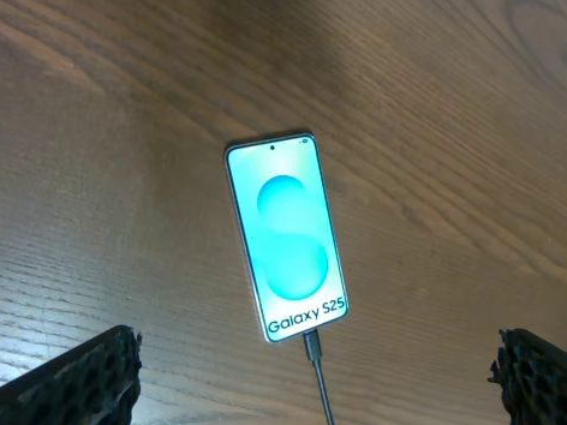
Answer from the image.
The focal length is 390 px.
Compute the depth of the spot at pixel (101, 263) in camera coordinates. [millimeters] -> The spot at pixel (101, 263) is at a depth of 253 millimeters.
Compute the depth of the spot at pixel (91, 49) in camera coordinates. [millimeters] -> The spot at pixel (91, 49) is at a depth of 248 millimeters.
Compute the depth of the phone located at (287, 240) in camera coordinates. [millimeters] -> The phone located at (287, 240) is at a depth of 288 millimeters.
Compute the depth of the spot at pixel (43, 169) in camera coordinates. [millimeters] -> The spot at pixel (43, 169) is at a depth of 241 millimeters.
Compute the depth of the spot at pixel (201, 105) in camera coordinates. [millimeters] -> The spot at pixel (201, 105) is at a depth of 271 millimeters.
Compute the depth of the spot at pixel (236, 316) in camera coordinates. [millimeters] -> The spot at pixel (236, 316) is at a depth of 284 millimeters.
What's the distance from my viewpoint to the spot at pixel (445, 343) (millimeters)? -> In camera coordinates, the spot at pixel (445, 343) has a depth of 356 millimeters.
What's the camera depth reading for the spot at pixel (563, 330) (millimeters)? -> The distance between the lens and the spot at pixel (563, 330) is 421 millimeters.
